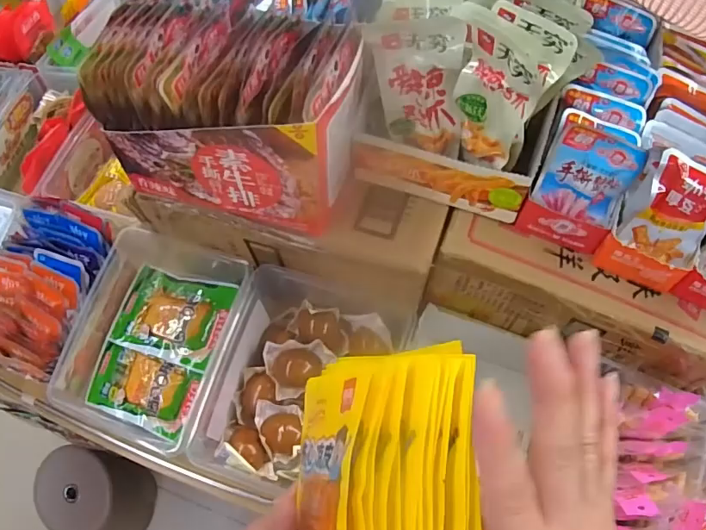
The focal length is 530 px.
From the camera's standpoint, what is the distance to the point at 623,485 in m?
0.412

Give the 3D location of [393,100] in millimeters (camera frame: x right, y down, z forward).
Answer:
(29, -123, 379)

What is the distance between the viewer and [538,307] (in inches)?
17.17

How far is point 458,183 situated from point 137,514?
1.160m

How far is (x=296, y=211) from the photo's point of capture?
40.2cm

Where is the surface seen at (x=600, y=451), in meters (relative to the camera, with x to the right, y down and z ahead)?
(0.112, 0.081, 0.210)

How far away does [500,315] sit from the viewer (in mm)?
476

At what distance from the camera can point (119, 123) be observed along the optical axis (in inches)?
14.40

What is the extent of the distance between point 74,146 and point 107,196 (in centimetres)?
8.3

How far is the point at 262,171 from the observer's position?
36.3 cm

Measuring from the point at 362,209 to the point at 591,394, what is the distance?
0.269 metres

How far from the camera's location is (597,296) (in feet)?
1.349

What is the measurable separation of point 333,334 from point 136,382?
0.695 ft

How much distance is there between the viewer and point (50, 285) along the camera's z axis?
0.465 metres

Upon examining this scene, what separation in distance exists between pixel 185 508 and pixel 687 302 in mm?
1128

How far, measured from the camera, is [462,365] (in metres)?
0.268

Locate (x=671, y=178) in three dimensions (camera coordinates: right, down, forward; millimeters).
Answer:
(230, -74, 336)
